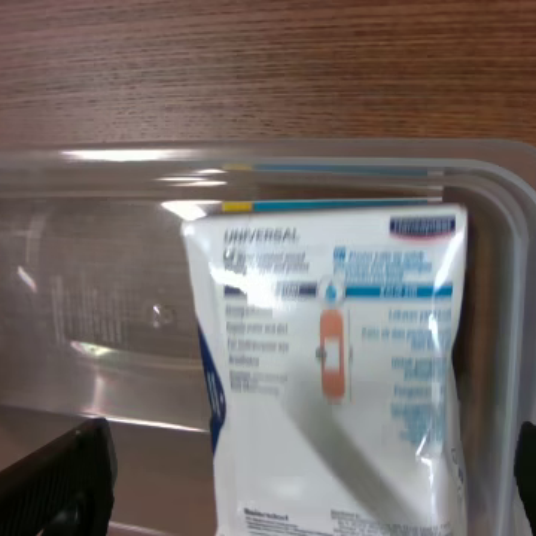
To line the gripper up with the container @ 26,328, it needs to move 159 millimeters to the left.
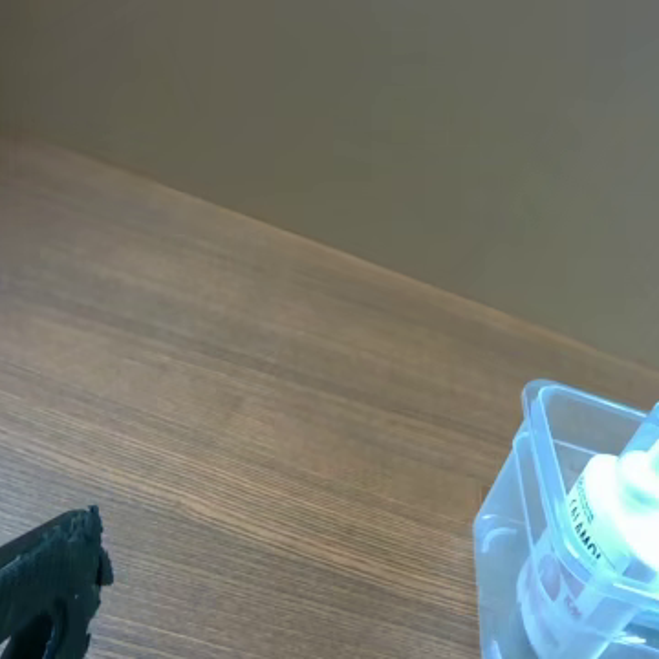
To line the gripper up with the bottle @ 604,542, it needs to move 86 millimeters to the right.
